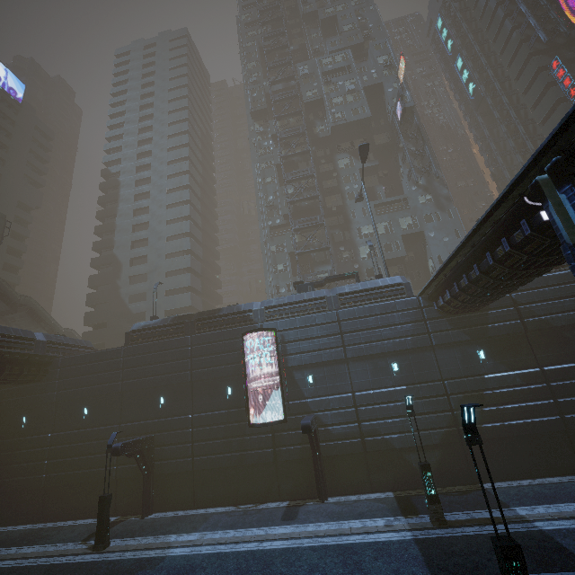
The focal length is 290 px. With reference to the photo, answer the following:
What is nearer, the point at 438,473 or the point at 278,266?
the point at 438,473

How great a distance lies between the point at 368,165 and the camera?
42344 mm

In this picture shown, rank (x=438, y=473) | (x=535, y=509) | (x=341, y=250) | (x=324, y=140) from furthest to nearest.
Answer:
(x=324, y=140), (x=341, y=250), (x=438, y=473), (x=535, y=509)

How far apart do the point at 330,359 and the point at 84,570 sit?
16.7 metres

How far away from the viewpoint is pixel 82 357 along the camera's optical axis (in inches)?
967

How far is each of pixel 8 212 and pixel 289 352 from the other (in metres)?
57.2

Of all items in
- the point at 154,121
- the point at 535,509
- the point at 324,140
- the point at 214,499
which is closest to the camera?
the point at 535,509

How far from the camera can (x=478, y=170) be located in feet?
215

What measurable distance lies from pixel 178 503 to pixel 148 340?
1214 cm

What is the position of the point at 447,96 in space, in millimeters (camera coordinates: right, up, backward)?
(41278, 49141, -74000)

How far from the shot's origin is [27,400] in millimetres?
24203

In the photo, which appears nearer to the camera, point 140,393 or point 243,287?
point 140,393

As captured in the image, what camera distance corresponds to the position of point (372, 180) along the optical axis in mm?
43281

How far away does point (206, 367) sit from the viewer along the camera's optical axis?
22.4 metres

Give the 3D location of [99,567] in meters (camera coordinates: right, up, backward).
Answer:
(-8.93, -13.28, -13.64)

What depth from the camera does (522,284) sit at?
48.0ft

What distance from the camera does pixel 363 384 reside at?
20.2 metres

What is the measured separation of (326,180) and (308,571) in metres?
42.0

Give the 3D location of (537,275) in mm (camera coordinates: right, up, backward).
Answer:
(11518, 558, -13234)

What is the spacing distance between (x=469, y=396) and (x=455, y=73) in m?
68.7

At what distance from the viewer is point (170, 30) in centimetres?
6288

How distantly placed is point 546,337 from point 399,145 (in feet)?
111

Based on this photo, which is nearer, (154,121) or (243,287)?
(154,121)
